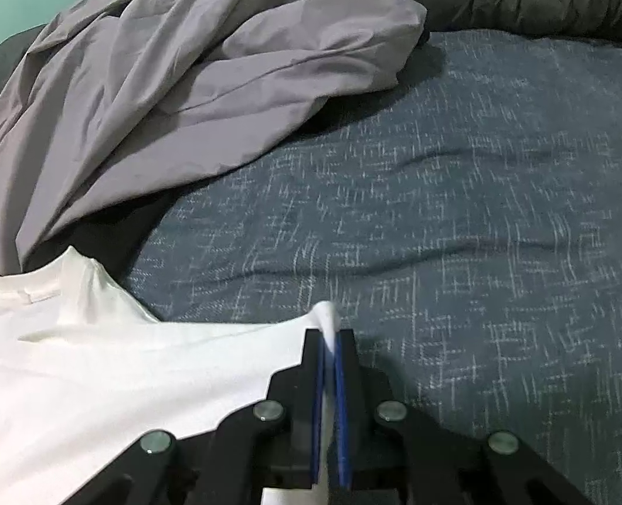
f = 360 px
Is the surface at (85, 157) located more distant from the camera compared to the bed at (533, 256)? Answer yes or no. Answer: yes
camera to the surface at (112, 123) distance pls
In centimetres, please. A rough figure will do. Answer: roughly 23 cm
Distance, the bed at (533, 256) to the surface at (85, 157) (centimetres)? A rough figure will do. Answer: roughly 30 cm
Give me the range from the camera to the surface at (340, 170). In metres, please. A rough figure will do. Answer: roughly 0.23 m
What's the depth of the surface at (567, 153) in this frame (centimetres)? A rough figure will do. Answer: roughly 19 cm
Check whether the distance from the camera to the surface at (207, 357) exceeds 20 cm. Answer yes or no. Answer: no
